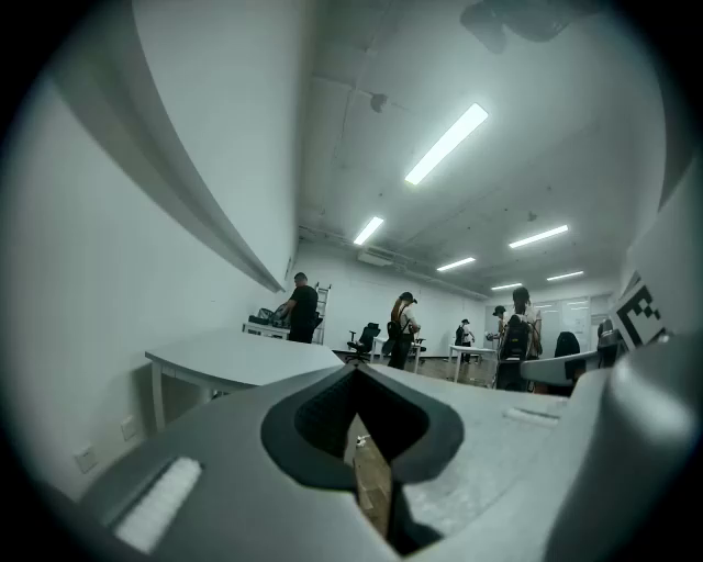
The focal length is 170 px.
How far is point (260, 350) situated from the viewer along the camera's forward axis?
95.1 centimetres

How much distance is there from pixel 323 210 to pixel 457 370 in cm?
403.6

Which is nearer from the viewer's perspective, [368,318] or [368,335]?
[368,335]

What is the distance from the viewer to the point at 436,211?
116.35 inches

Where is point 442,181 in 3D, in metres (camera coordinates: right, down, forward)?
(1.425, -1.607, 2.235)

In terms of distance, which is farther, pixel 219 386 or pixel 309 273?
pixel 309 273

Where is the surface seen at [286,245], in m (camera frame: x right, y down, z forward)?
(-1.210, -0.667, 2.862)

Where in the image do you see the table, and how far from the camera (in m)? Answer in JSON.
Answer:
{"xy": [221, 357], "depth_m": 0.645}

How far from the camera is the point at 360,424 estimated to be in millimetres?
1301

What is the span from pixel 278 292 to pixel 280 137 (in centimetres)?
331.4

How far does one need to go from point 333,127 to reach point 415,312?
5.15m

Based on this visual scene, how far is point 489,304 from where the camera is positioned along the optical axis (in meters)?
5.65

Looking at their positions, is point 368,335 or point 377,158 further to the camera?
point 368,335

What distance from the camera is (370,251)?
4.37m

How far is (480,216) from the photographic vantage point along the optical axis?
2.88 metres

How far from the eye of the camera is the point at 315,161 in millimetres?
2152

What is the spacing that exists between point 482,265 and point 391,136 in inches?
205.94

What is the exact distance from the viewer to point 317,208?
10.656 feet
